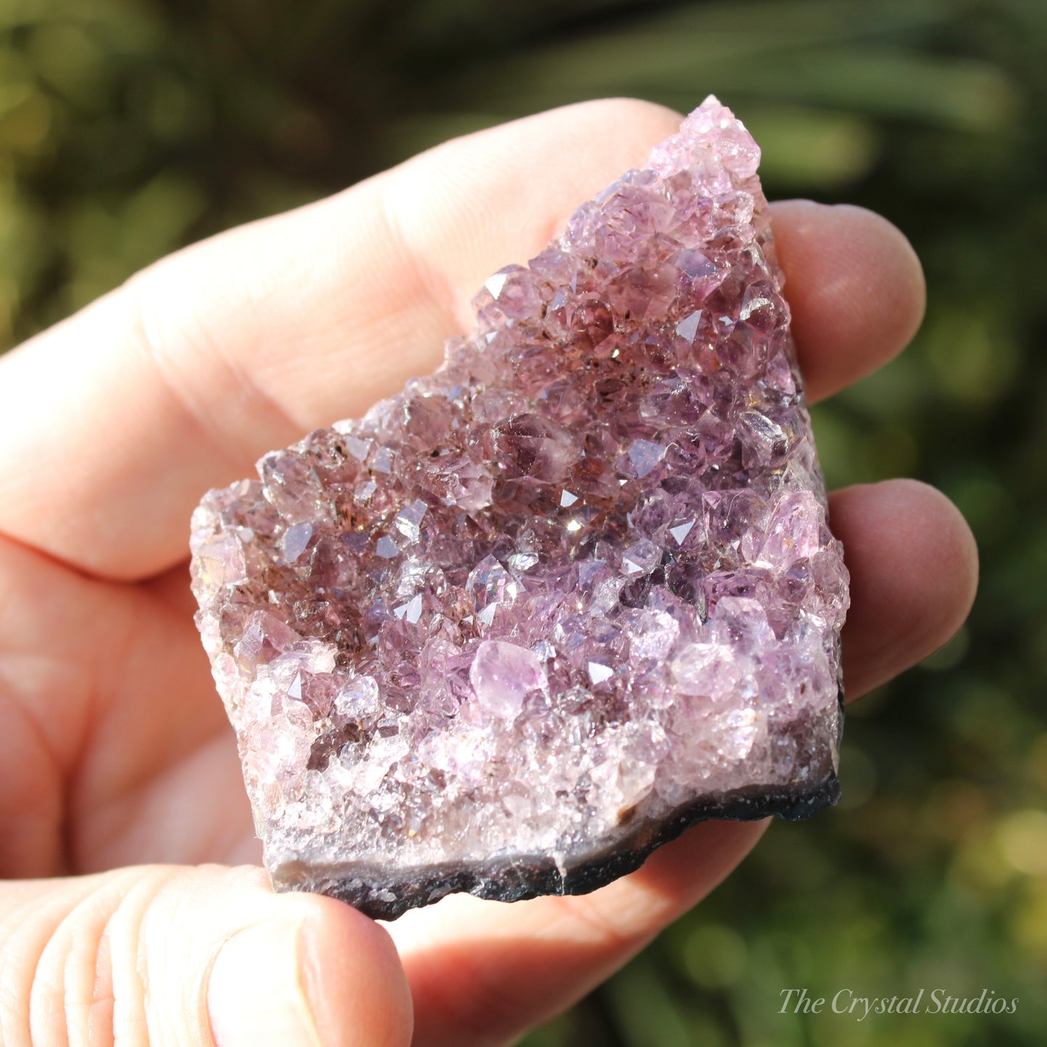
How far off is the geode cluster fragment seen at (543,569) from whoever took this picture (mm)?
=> 122mm from the camera.
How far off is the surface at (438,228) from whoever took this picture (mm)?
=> 148mm from the camera.
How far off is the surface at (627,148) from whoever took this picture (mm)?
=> 147mm from the camera.
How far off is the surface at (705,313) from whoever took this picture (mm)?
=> 124mm from the camera.
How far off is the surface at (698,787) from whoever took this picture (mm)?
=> 112mm from the camera.
